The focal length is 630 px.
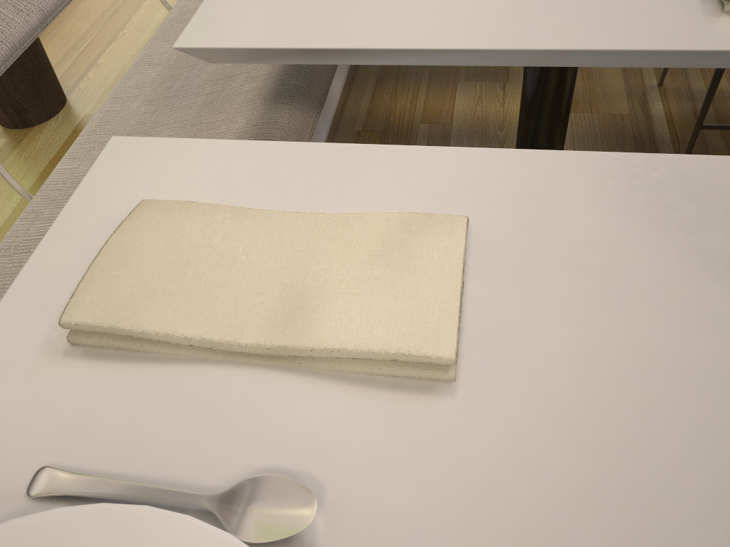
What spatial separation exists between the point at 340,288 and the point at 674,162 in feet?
0.98

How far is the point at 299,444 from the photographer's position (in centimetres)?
38

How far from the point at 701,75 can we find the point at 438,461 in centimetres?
186

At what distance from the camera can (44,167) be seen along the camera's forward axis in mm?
1847

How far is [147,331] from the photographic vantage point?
16.8 inches

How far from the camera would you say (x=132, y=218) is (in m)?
0.51

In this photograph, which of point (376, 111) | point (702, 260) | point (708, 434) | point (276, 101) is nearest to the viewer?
point (708, 434)

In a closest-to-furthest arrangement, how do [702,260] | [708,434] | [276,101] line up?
[708,434] → [702,260] → [276,101]

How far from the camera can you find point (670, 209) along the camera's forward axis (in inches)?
19.0

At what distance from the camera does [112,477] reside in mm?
381

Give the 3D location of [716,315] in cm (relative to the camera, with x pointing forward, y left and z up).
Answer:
(42, -23, -4)

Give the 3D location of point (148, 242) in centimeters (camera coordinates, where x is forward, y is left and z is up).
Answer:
(48, 16, 0)

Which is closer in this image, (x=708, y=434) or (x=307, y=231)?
(x=708, y=434)

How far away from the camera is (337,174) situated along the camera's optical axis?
1.79 feet

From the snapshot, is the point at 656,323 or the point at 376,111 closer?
the point at 656,323

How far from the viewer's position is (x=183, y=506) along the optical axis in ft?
1.20

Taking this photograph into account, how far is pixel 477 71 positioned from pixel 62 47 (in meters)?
1.52

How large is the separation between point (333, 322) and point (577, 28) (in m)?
0.45

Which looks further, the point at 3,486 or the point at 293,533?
the point at 3,486

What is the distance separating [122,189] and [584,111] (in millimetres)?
1521

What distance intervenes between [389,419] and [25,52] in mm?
1908

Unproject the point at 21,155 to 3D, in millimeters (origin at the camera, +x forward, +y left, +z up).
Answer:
(1895, 1030, 275)

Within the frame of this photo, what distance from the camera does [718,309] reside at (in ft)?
1.38
